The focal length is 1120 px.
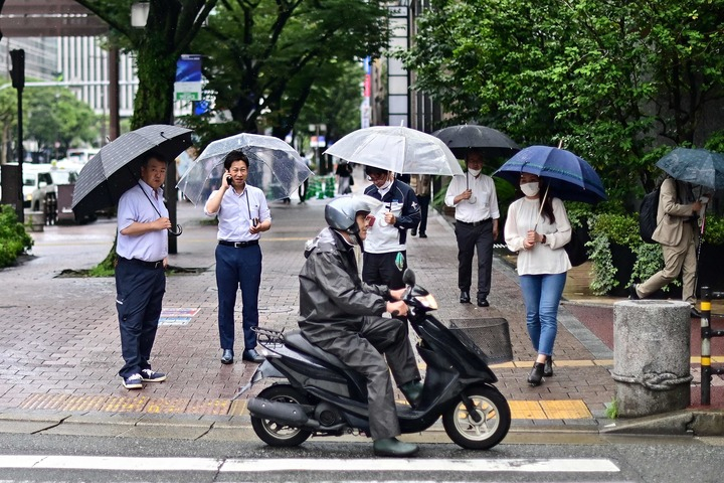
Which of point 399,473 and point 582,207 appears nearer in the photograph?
point 399,473

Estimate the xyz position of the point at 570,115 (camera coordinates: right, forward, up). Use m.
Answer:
(2.98, 16.08, 1.80)

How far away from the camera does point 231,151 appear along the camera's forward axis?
9562 millimetres

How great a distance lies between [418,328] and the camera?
6.93m

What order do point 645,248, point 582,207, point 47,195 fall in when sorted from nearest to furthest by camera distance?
1. point 645,248
2. point 582,207
3. point 47,195

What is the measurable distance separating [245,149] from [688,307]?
14.0 ft

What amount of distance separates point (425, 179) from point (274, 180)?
1953 cm

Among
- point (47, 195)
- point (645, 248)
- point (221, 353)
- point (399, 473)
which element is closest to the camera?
point (399, 473)

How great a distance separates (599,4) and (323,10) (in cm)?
1647

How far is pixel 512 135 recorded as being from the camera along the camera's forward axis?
1831 centimetres

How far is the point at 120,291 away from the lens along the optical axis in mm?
8836

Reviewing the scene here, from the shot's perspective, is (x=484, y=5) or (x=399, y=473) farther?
(x=484, y=5)

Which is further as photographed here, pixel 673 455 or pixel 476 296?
pixel 476 296

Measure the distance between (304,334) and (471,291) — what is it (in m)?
7.67

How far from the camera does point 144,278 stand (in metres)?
8.80

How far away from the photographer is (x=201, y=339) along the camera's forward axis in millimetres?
11102

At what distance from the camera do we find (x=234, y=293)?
9766 millimetres

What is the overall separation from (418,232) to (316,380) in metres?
17.2

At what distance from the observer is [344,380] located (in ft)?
22.6

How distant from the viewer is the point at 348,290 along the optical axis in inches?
264

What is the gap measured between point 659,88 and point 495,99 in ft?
9.97

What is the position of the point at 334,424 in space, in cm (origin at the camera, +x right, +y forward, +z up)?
(-17, 691, -112)

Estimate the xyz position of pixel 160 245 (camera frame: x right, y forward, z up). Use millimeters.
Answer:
(-1590, 8867, -28)
